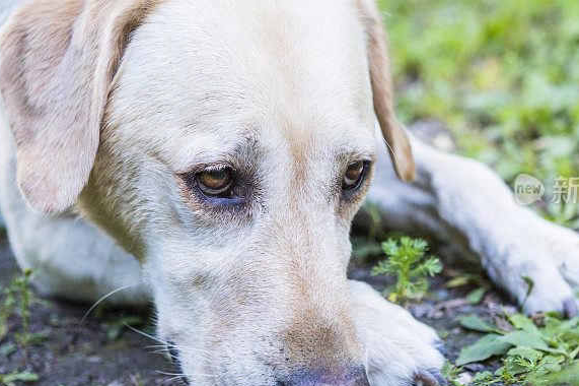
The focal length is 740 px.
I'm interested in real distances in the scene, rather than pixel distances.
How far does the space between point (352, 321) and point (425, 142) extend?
2203 millimetres

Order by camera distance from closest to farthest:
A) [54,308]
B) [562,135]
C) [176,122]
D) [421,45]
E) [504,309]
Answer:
[176,122] → [504,309] → [54,308] → [562,135] → [421,45]

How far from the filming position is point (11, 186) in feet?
10.3

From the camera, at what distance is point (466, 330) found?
105 inches

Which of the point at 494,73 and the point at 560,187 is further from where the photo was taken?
the point at 494,73

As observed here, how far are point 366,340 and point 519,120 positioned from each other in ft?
7.20

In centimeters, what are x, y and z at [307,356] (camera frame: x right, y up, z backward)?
(5, -44, -202)

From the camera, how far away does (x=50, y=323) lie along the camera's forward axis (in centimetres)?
312

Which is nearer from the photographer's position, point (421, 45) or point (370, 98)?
point (370, 98)

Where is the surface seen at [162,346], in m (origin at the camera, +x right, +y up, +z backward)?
(-0.44, -0.54, -2.64)

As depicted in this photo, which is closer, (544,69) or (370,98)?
(370,98)

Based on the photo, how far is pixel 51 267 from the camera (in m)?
3.08

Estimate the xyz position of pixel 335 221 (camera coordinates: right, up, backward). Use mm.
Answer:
(147, -93, -2385)

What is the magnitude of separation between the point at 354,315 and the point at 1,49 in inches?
55.7

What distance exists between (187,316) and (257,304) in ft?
1.08

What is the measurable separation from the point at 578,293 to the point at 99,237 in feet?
6.00

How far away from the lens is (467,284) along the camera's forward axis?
300 cm

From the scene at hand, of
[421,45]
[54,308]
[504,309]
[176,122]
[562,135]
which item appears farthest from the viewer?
[421,45]

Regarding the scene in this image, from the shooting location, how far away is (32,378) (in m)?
2.69

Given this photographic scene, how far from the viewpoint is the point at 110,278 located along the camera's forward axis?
3.03 m

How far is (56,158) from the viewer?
2.38 metres

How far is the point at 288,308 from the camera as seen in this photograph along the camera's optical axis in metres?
2.11

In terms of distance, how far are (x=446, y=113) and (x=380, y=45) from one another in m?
1.62
